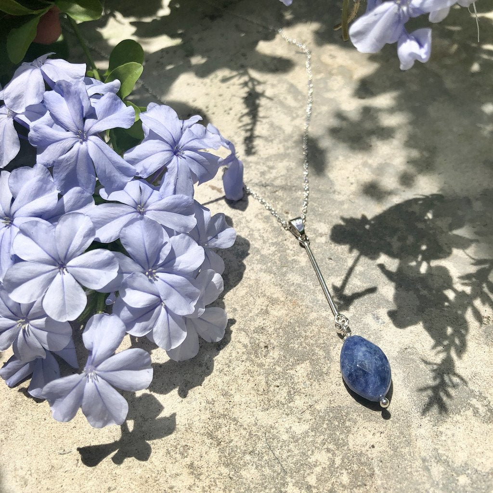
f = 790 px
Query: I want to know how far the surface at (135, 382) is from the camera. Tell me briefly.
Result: 7.2 inches.
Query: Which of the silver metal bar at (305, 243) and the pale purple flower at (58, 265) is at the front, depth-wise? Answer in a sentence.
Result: It looks like the pale purple flower is nearer.
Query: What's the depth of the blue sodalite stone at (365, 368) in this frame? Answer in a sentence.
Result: It's 7.9 inches away.
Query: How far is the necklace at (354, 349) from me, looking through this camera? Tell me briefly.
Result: 8.1 inches, roughly.
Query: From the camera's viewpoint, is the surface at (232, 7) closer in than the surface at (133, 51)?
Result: No.
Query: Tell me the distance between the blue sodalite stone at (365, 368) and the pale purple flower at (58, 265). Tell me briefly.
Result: Roughly 3.2 inches.
